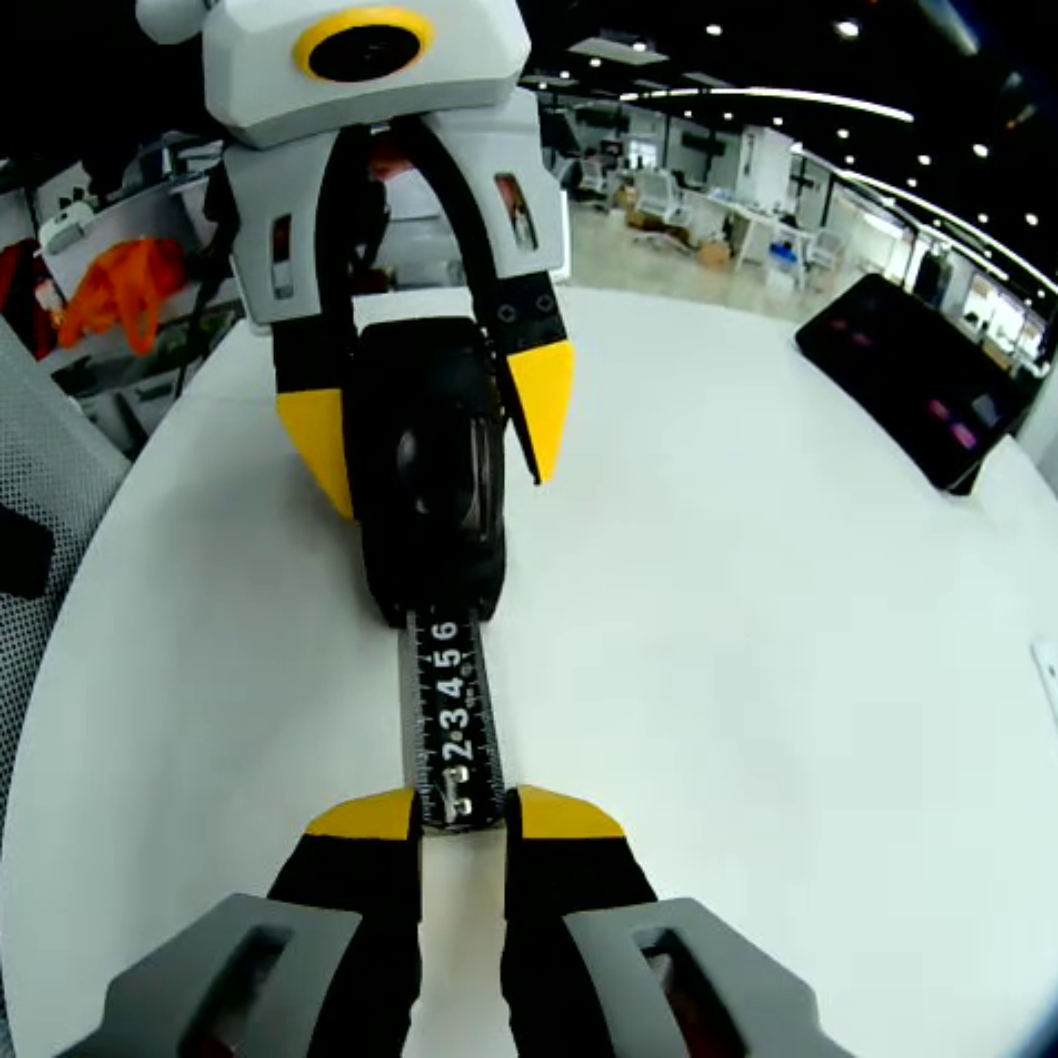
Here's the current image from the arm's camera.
- required jaw opening for the black tape measure at (x=452, y=719): 0.023 m
- the black tape measure at (x=452, y=719) z-depth: 0.131 m
